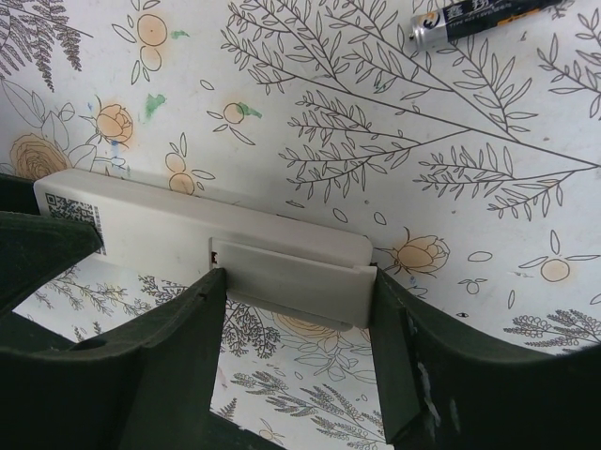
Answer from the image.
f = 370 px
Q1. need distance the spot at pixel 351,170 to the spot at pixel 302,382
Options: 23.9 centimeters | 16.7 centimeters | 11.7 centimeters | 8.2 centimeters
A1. 11.7 centimeters

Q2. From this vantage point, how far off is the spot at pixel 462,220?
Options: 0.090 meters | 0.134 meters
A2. 0.134 meters

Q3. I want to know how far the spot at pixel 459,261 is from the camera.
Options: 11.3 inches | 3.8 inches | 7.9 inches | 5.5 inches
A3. 5.5 inches

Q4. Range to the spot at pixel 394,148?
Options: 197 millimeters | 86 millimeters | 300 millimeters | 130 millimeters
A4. 130 millimeters

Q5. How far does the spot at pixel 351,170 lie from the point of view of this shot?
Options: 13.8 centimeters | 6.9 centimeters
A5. 13.8 centimeters

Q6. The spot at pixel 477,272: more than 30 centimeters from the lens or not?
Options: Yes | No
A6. No

